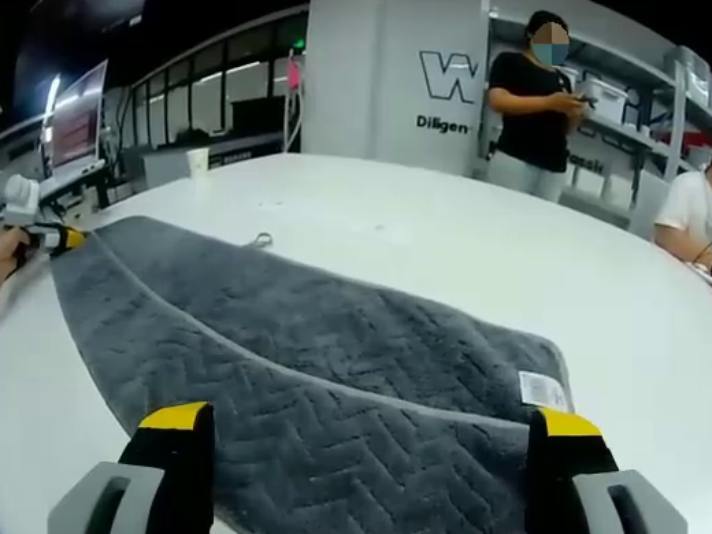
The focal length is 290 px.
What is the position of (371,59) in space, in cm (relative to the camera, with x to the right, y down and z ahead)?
(13.0, -184.7, 209.4)

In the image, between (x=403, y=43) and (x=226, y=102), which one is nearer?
(x=403, y=43)

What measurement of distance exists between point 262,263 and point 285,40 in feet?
12.908

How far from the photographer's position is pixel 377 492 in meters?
0.114

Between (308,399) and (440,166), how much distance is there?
260.1 centimetres

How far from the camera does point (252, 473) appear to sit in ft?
0.386

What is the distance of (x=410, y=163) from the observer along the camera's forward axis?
2.542 metres

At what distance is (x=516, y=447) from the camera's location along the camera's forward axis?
129 millimetres

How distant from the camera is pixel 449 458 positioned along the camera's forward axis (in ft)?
0.427

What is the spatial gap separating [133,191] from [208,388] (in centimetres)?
473.6

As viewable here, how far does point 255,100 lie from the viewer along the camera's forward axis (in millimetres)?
2972

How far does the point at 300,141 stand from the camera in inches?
105.36

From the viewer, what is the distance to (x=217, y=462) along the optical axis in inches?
4.67

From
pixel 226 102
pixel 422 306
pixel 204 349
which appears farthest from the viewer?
pixel 226 102

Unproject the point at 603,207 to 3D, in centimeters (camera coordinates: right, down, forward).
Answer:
(182.6, -46.9, 153.9)

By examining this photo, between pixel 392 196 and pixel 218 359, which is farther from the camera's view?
pixel 392 196

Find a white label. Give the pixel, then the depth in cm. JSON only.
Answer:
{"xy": [541, 390], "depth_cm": 16.2}

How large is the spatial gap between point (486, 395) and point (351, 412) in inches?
3.58
